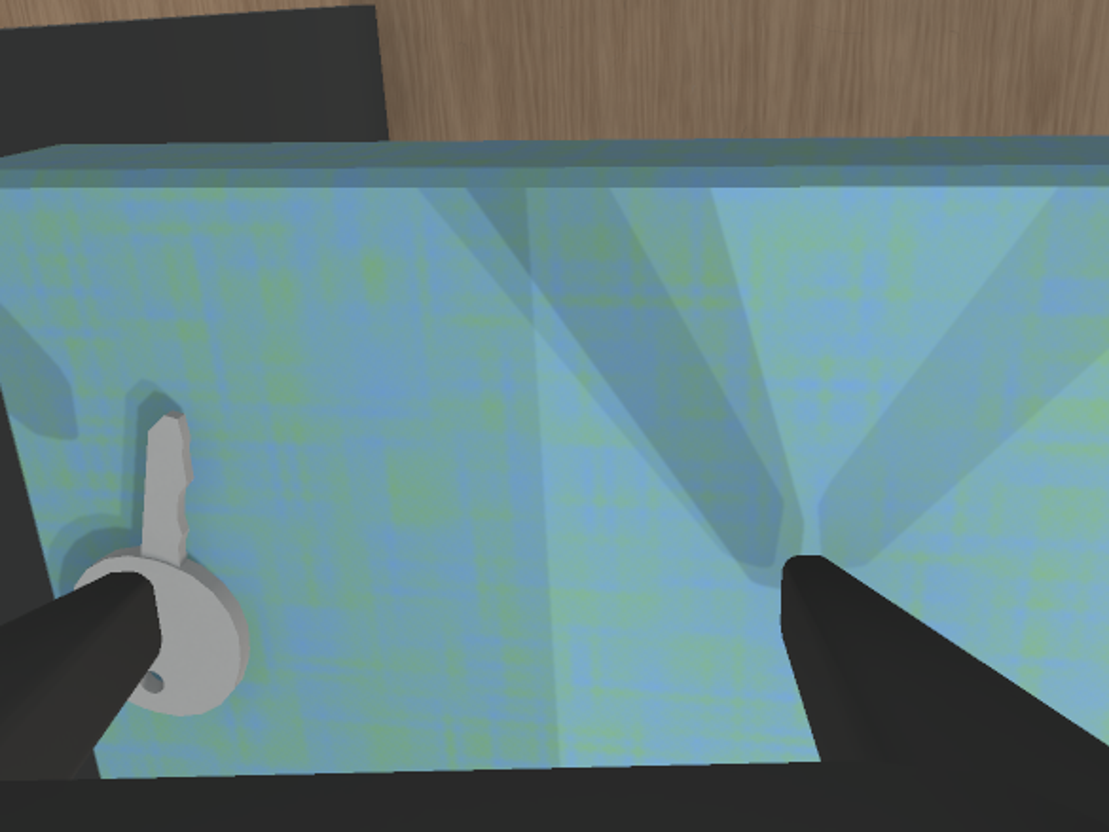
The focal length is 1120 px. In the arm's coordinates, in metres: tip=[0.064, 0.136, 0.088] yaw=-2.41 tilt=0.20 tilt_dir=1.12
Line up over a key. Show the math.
Key: pixel (182, 590)
Spot straight below the gripper: (494, 561)
Gap right in the picture ≈ -0.045 m
Gap up in the picture ≈ -0.007 m
Picture right, in the arm's axes = (cos(yaw), sin(yaw)) = (cos(-2.41), sin(-2.41)) = (-0.744, -0.668)
Picture up, in the arm's axes = (-sin(yaw), cos(yaw)) = (0.668, -0.744)
Move = gap right · picture right + gap up · picture up = -0.045 · (-0.744, -0.668) + (-0.007) · (0.668, -0.744) = (0.029, 0.035) m
Goal = tip + move = (0.064, 0.136) + (0.029, 0.035) = (0.093, 0.171) m
Distance to move = √(0.029² + 0.035²) = 0.045 m
Lined up before the move (within 0.02 m)? 0.045 ≥ 0.02, so no
